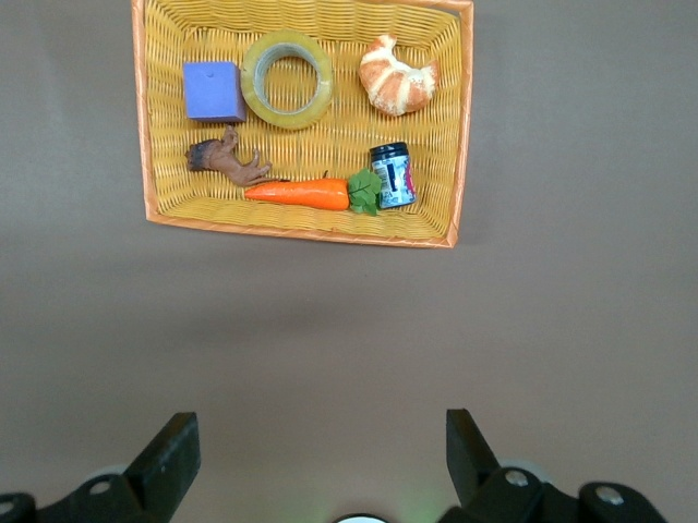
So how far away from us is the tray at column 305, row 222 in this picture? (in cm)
Close to 54 cm.
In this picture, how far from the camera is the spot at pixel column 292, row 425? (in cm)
Depth: 65 cm.
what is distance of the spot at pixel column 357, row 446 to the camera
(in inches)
The camera is 26 in from the spot at pixel column 357, row 446.
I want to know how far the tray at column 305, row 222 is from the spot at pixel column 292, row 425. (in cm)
32 cm or so.
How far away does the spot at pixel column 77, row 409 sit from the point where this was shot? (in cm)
65 cm or so.
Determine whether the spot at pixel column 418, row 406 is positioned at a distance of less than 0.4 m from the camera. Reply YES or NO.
NO.
